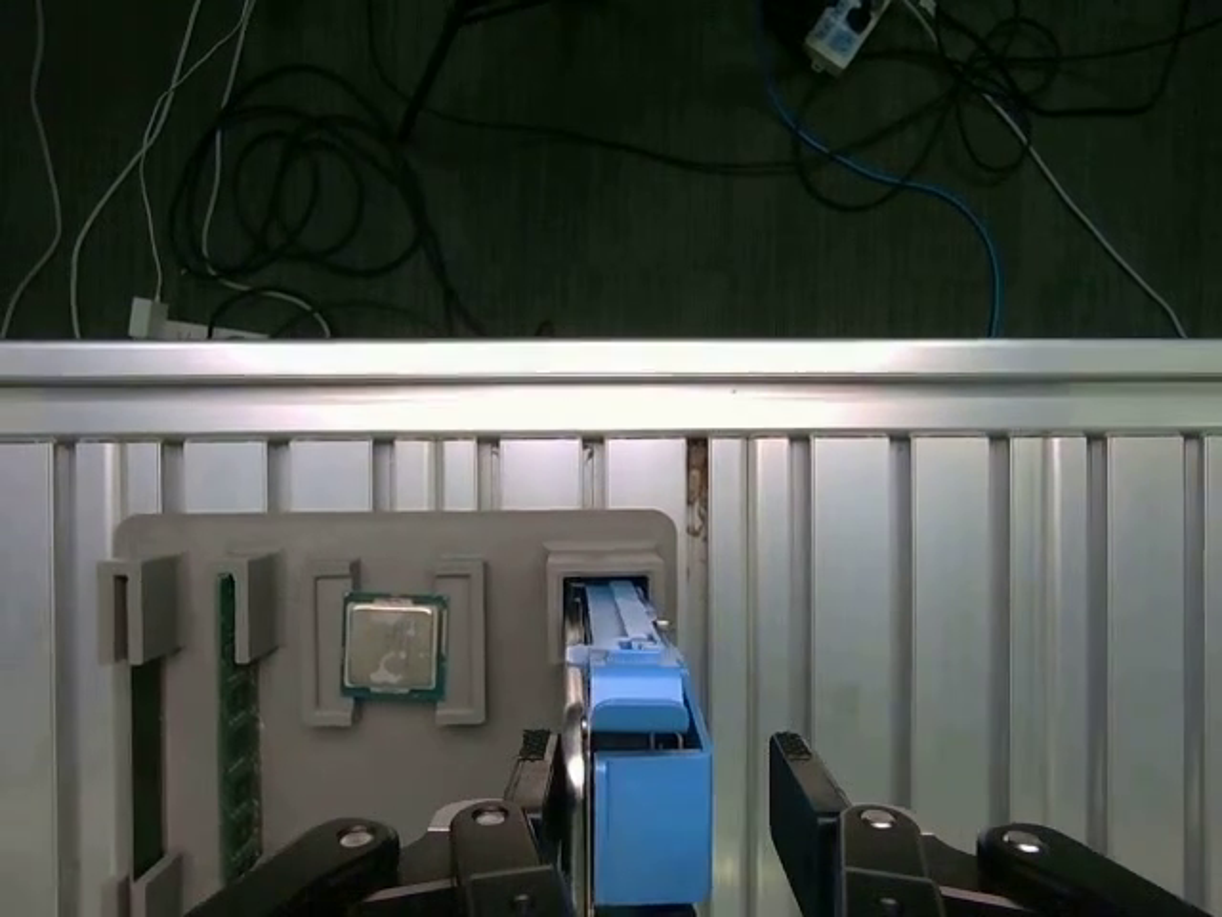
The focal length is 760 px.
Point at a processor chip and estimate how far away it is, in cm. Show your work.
Location: (392, 648)
Edge pixels: (343, 644), (446, 647)
Apparent span = √((446 − 343)² + (647 − 644)²) = 103 px
True span ≈ 3.7 cm
Distance = focal length × true span ÷ apparent span = 760 × 3.7 ÷ 103 = 27.3 cm
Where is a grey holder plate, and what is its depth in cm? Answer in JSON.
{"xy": [499, 554], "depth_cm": 27.9}
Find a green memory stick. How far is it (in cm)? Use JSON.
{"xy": [239, 726], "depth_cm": 26.2}
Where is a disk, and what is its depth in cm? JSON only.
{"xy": [640, 755], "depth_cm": 13.2}
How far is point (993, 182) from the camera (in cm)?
115.1
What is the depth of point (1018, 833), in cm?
10.5
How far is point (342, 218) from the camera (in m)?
1.12
